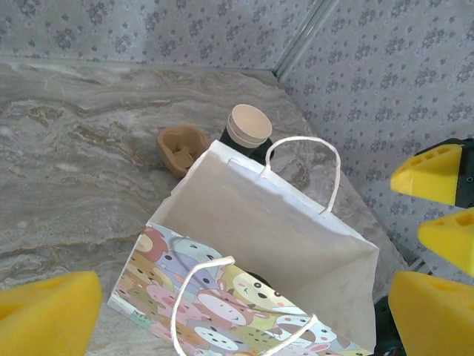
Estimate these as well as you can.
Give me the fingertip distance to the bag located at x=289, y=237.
26.0 centimetres
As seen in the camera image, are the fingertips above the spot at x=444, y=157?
no
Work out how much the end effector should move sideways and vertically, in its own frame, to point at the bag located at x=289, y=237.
right by 5.4 centimetres / down by 14.0 centimetres
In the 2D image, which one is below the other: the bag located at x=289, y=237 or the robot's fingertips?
the robot's fingertips
